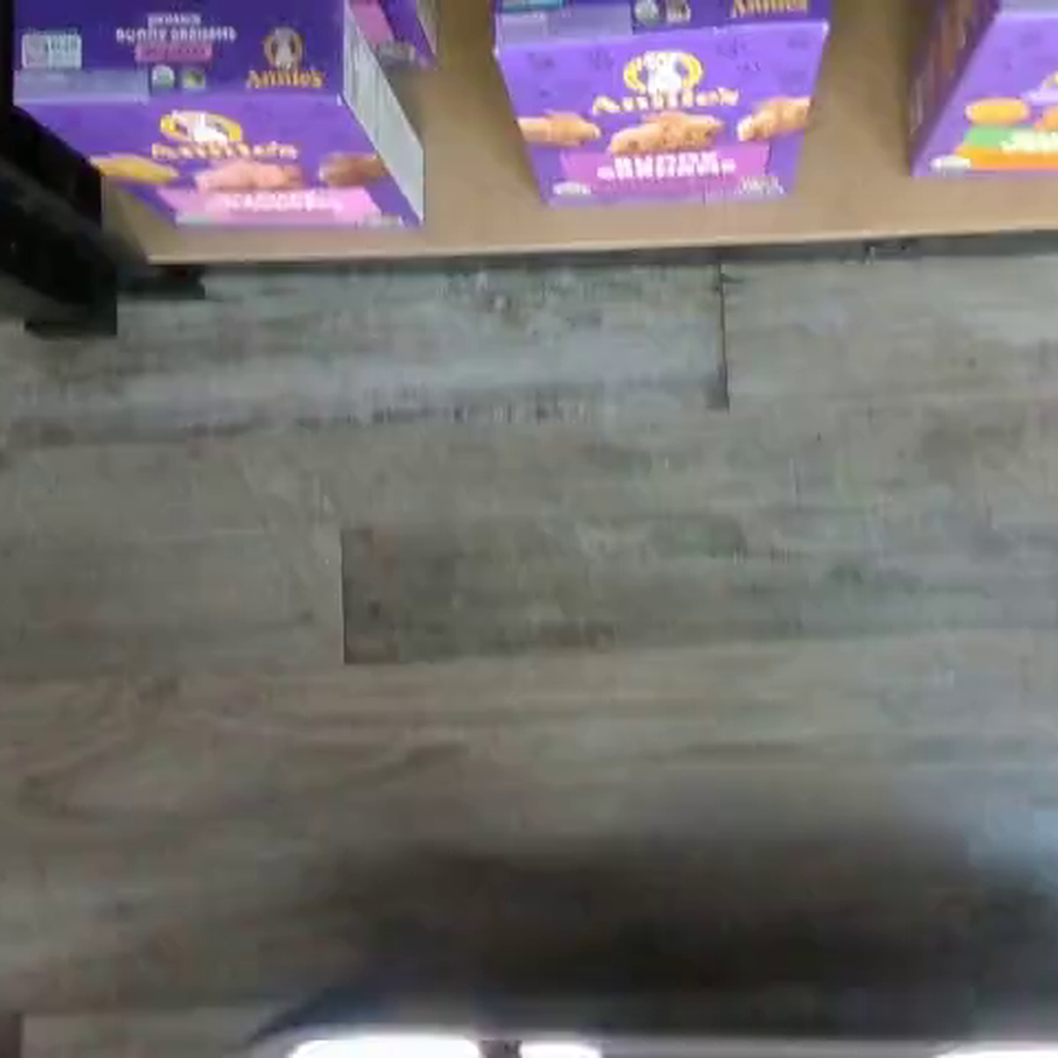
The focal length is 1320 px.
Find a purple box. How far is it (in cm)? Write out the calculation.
Position in the image: (646, 100)
Endpoints: (512, 102), (810, 102)
Size in pixels = 810 - 512 = 298 px
True size ≈ 13.7 cm
Depth = focal length · true size / size in pixels = 1320 · 13.7 / 298 = 60.7 cm
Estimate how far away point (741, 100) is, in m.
0.610
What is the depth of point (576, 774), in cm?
79.4
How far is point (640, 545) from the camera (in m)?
0.803
